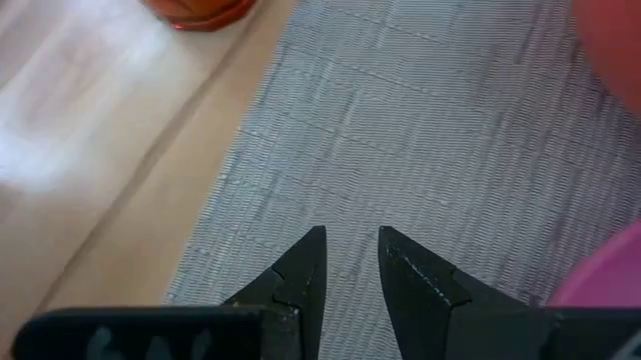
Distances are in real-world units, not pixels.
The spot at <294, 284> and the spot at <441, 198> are 8.8 cm apart.
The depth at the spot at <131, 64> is 15.3 cm.
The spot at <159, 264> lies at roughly 13.9 cm from the camera.
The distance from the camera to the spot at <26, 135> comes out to 15.3 cm.
